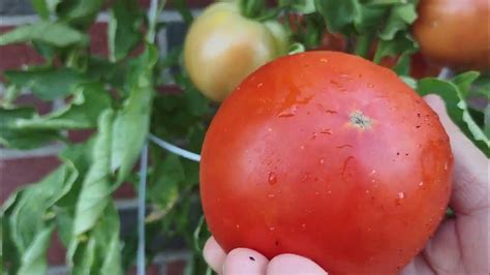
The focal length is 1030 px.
Query: Estimate, in the real 3D scene, the distance from the surface at 328,131 to the green tomato leaf near 133,116. In cm, please. Roughly is fine.
Result: Roughly 17cm.
Query: How far back from the lens is the surface at 28,158? In cm, please. Roughly is fine.
Result: Estimated at 100cm.
Query: What distance is the green tomato leaf near 133,116 from the camera at? In cm, please. Roughly is fine.
Result: Estimated at 70cm.
Query: From where this photo was taken, how far away is the surface at 47,33? In cm, please. Roughly is fine.
Result: Roughly 73cm.
